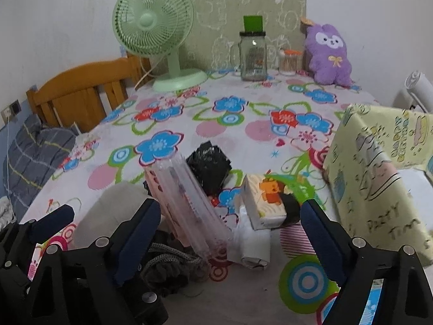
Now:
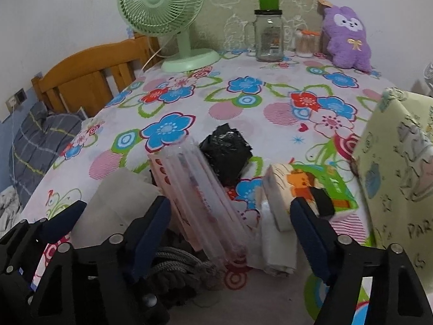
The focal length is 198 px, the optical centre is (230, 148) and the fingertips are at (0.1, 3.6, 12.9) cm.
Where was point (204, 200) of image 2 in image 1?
[191, 205]
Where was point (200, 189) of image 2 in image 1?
[188, 196]
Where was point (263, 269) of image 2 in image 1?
[241, 262]
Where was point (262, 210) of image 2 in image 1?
[241, 214]
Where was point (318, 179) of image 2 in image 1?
[287, 186]
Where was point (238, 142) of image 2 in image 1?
[219, 157]
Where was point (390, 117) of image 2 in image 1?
[350, 130]
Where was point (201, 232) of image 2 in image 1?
[189, 231]
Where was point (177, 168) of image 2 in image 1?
[168, 179]
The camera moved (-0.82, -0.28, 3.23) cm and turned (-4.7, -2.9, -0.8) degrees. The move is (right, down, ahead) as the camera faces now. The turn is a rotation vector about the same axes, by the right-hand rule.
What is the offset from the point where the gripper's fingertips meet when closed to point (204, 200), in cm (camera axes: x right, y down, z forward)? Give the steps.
In image 1: (191, 205)
Lens distortion: small
Corrected for the turn = (191, 205) rotated by (4.7, 2.9, 0.8) degrees = (201, 187)
Disparity in y = 187 - 200 = -13 px
Pixels from centre = 187 - 148 = 39 px
Depth = (focal length × move down - pixels from centre × move ahead) / disparity = (198 × (-0.28) - 39 × 3.23) / (-13) = (-55.44 - 125.97) / (-13) = -181.41 / (-13) = 14.0 cm
Right of the camera ≈ -1.9 cm
Down from the camera ≈ 3.8 cm
From the fingertips = (right, down, depth) - fingertips = (-1.9, 3.8, 14.0) - (0.1, 3.6, 12.9) = (-2.0, 0.2, 1.1) cm
Between the fingers? maybe
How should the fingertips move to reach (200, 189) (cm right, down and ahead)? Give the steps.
In image 1: (188, 196)
Lens distortion: too large to triangulate
Depth ≈ 14.1 cm
Right of the camera = (x - centre x) × depth / focal length = (200 - 230) × 14.1 / 198 = -2.1 cm
Down from the camera = (y - centre y) × depth / focal length = (189 - 148) × 14.1 / 198 = 2.9 cm
From the fingertips = (right, down, depth) - fingertips = (-2.1, 2.9, 14.1) - (0.1, 3.6, 12.9) = (-2.2, -0.7, 1.2) cm
Between the fingers? maybe
